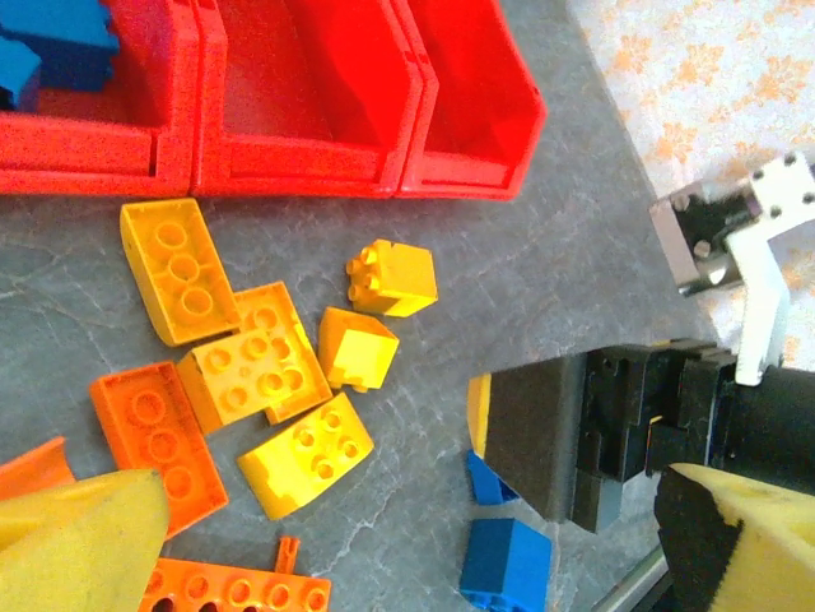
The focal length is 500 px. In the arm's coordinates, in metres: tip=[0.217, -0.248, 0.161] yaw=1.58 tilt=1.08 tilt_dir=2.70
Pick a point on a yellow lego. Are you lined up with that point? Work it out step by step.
Yellow lego: at (315, 451)
Going straight down, the gripper lands at: (191, 524)
Offset right in the image ~ 0.047 m
Offset up in the image ~ 0.032 m
Image right, in the arm's axes = (cos(yaw), sin(yaw)) = (cos(1.58), sin(1.58)) = (-0.009, 1.000)
Image up, in the arm's axes = (-sin(yaw), cos(yaw)) = (-1.000, -0.009)
Move = offset right * image right + offset up * image up = 0.047 * (-0.009, 1.000) + 0.032 * (-1.000, -0.009) = (-0.032, 0.047) m
Goal = tip + move = (0.217, -0.248) + (-0.032, 0.047) = (0.185, -0.201) m
Distance to move = sqrt((-0.032)**2 + 0.047**2) = 0.057 m
Lined up (within 0.02 m)? 0.057 >= 0.02, so no
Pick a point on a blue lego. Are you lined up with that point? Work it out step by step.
Blue lego: at (504, 574)
Going straight down, the gripper lands at: (191, 524)
Offset right in the image ~ 0.152 m
Offset up in the image ~ -0.019 m
Image right, in the arm's axes = (cos(yaw), sin(yaw)) = (cos(1.58), sin(1.58)) = (-0.009, 1.000)
Image up, in the arm's axes = (-sin(yaw), cos(yaw)) = (-1.000, -0.009)
Move = offset right * image right + offset up * image up = 0.152 * (-0.009, 1.000) + (-0.019) * (-1.000, -0.009) = (0.018, 0.152) m
Goal = tip + move = (0.217, -0.248) + (0.018, 0.152) = (0.235, -0.096) m
Distance to move = sqrt(0.018**2 + 0.152**2) = 0.153 m
Lined up (within 0.02 m)? 0.153 >= 0.02, so no
